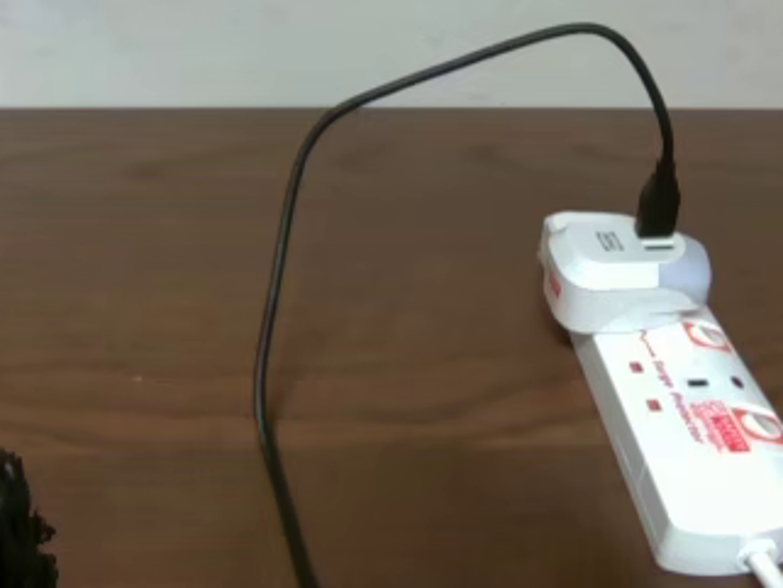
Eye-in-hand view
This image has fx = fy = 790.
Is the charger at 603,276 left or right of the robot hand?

right

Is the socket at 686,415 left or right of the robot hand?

right

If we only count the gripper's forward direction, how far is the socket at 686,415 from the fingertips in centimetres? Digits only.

17.8

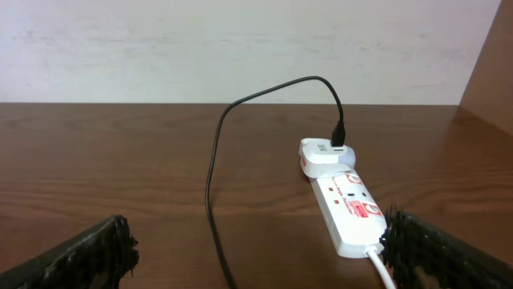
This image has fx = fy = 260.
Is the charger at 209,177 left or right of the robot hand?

left

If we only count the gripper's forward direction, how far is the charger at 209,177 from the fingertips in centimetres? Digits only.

24.6

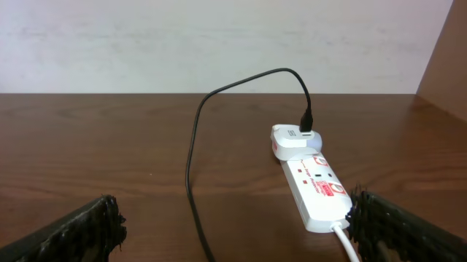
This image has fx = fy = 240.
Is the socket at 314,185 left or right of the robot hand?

right

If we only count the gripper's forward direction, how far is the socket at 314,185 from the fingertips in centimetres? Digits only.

17.8

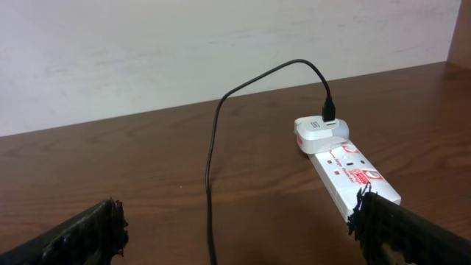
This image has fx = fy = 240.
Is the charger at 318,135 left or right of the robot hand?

right

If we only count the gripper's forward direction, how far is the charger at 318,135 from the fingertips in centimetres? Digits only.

22.6

